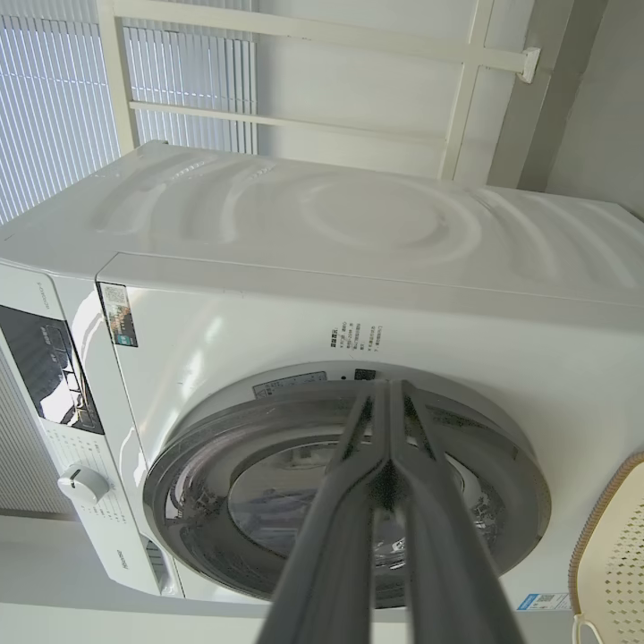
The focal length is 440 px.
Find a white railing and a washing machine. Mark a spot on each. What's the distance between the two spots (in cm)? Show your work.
White railing: at (472, 55), depth ≈ 97.6 cm
Washing machine: at (222, 284), depth ≈ 38.7 cm
Gap in the image plane ≈ 66.5 cm
Depth gap = 97.6 - 38.7 = 58.9 cm
Total distance = √(gap in the image plane² + depth gap²) = √(66.5² + 58.9²) = 88.8 cm
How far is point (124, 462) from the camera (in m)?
0.502
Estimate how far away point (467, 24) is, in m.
0.978
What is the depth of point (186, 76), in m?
1.013
